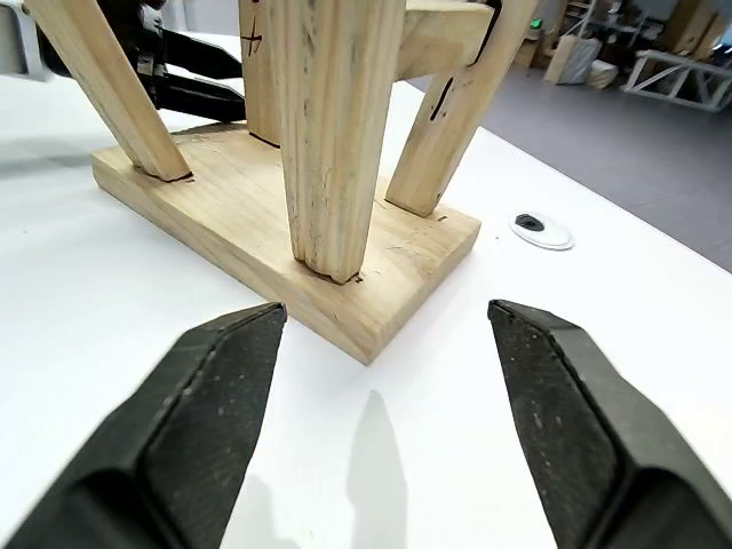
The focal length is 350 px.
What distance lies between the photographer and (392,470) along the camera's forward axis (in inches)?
5.83

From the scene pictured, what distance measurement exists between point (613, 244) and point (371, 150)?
28.3 cm

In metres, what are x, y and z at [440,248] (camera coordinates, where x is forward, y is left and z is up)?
(0.234, -0.042, 0.029)

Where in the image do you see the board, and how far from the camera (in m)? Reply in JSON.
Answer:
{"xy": [252, 219], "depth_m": 0.223}

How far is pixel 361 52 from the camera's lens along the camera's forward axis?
114 millimetres

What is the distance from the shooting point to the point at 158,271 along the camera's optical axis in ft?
0.699

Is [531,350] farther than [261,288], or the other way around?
[261,288]

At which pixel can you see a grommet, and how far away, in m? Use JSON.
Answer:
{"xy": [541, 228], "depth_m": 0.324}

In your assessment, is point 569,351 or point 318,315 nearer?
point 569,351

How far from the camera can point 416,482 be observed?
146mm

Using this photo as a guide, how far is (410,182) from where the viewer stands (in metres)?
0.254

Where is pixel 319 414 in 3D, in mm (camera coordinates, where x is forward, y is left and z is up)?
(162, 27, -57)

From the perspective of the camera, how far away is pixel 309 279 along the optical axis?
19.0 cm

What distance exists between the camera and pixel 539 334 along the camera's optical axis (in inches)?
2.92

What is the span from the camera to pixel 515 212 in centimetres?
34.1

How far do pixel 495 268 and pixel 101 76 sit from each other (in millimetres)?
275

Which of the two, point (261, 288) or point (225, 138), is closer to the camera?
point (261, 288)
